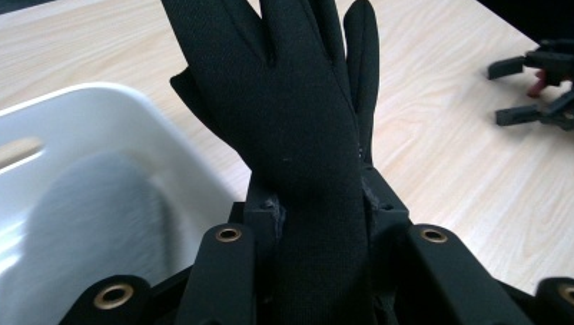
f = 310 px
Question: is point 102,171 behind point 215,193 depth-wise
Reply YES or NO.
Answer: YES.

Question: Tell me how far into the scene point 435,68 sits, measured from the camera.
Answer: 42.4 cm.

Question: camera to point 15,192 distance pls
Answer: 20.8 cm.

Question: If I'm looking through this camera, how far away is point 358,211?
Answer: 8.2 cm.

Question: Say the depth of point 556,115.
Answer: 34.8 cm.

Question: Work out how far point 142,264 is from the camera's viewpoint.
Answer: 23.2 cm.

Question: How far do you reckon point 102,171 is from point 142,264?
Answer: 7.8 cm.

Question: what's the real distance point 358,211 to point 215,193
Answer: 13.9 cm.

